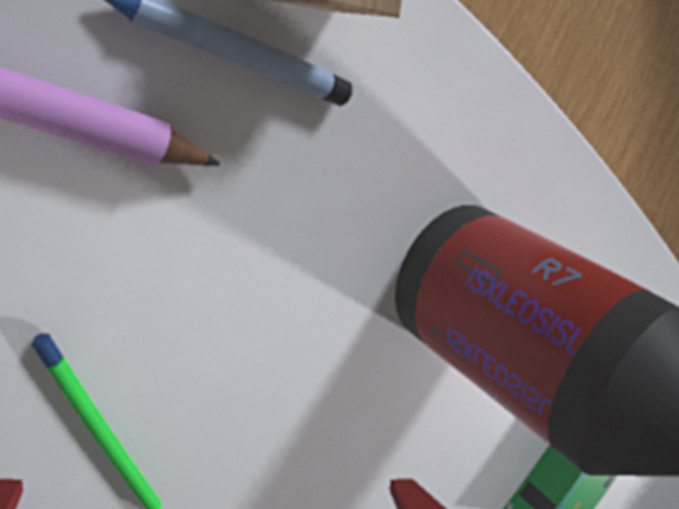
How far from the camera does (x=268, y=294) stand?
0.23 meters

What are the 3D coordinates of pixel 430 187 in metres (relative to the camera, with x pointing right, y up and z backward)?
(0.038, 0.027, -0.256)

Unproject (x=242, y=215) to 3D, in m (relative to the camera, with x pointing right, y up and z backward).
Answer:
(-0.034, 0.013, -0.214)

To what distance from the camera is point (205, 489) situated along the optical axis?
256mm

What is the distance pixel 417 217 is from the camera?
258 millimetres

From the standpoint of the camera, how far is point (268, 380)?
0.25 metres

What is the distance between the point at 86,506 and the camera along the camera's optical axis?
0.745 feet

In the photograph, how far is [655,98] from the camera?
5.046ft

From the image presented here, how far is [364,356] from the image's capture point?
0.27 metres

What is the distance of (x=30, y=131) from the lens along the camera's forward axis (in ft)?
0.54

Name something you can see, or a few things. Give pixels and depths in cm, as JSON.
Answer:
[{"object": "bottle", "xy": [575, 352], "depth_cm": 19.1}, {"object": "box", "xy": [555, 498], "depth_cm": 38.2}, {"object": "marker", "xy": [9, 96], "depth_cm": 14.7}, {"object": "pen", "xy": [94, 422], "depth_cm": 20.6}]

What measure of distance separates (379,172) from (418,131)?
0.02m
